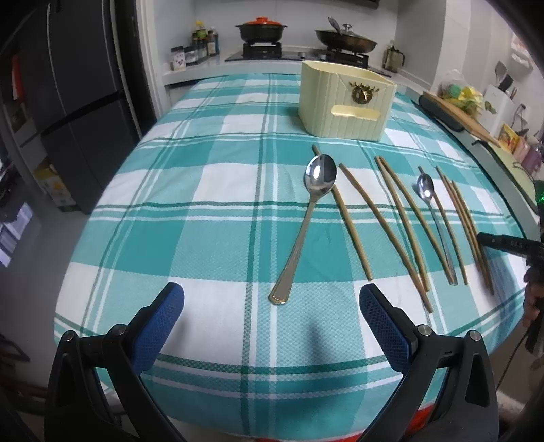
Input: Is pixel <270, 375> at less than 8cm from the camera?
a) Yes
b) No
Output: b)
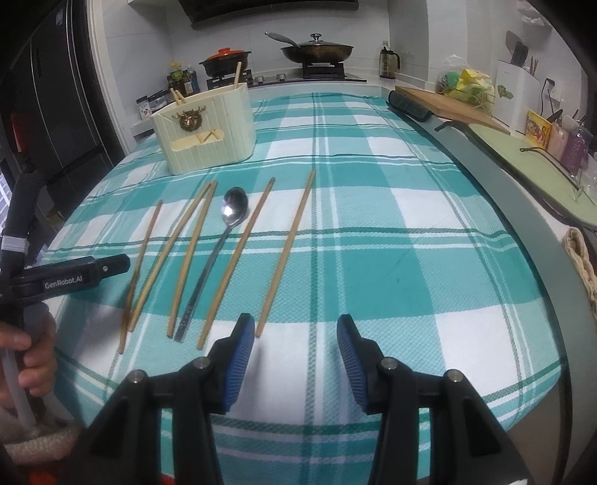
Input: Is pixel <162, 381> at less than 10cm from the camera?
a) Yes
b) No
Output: a)
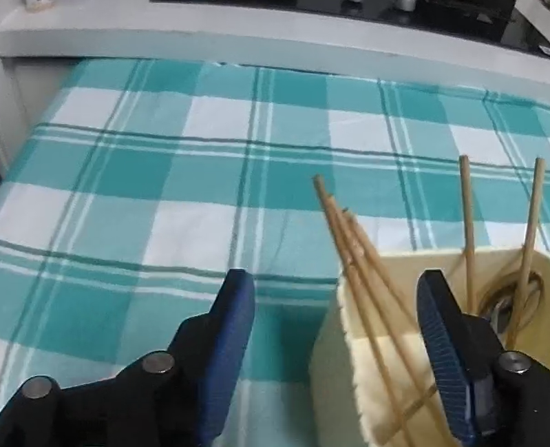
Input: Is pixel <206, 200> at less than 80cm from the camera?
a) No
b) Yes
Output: b)
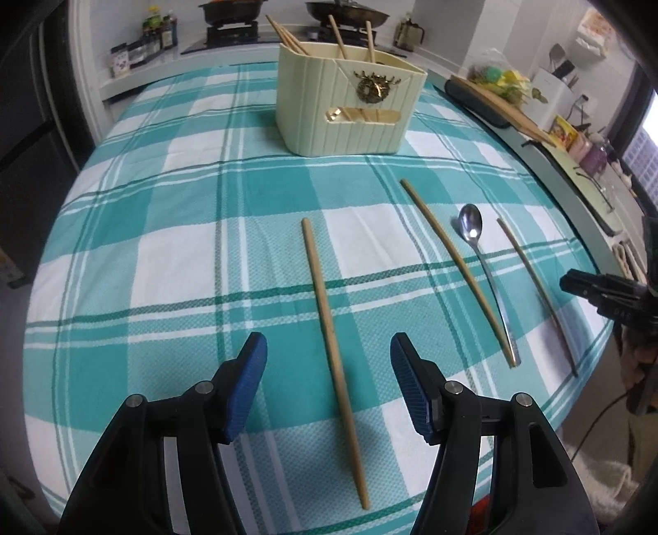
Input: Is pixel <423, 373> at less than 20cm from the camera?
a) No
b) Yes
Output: b)
